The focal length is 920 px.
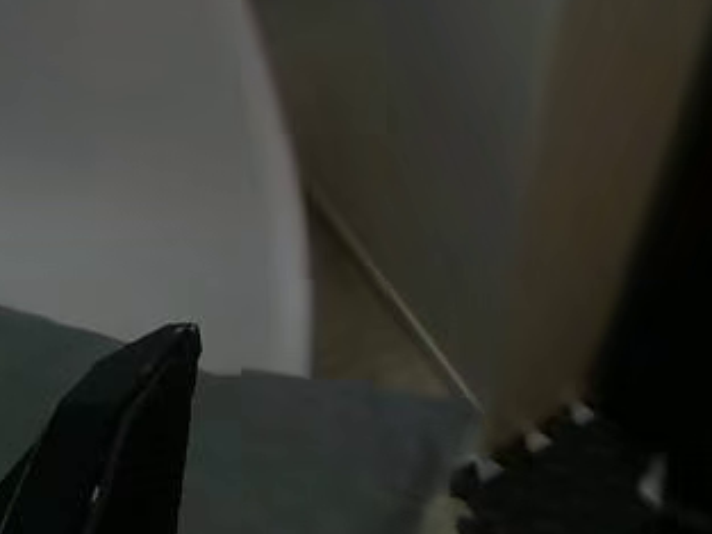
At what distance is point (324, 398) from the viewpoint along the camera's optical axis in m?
0.367

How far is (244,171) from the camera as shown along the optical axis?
46.7 centimetres

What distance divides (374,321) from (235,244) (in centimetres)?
46.9

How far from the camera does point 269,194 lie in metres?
0.468

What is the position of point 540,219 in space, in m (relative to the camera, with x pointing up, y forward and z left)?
(0.032, 0.621, -0.125)

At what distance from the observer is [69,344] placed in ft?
1.307

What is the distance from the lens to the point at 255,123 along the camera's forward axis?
1.491ft

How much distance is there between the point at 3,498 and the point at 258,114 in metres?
0.384

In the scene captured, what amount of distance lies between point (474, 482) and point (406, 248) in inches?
8.90

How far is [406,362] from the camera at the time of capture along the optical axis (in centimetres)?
90.8

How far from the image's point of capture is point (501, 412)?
82.5 cm

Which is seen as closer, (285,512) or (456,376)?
(285,512)

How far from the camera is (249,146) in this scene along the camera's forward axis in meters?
0.460

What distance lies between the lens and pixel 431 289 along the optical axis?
0.808 meters

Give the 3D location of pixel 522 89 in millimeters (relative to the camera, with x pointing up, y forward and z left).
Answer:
(101, 521, -95)

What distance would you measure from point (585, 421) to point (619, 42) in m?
0.446

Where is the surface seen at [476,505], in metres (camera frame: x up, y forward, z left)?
(-0.215, 0.839, -0.109)

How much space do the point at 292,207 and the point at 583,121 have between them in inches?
7.65

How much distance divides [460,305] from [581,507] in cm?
22.2
